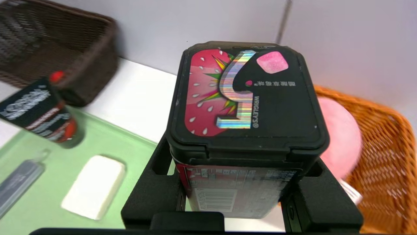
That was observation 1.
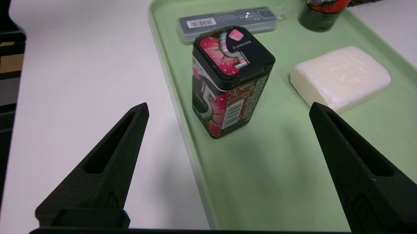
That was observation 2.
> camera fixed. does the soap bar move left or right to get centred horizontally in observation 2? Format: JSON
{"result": "left"}
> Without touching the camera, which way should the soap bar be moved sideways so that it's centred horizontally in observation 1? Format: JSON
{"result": "right"}
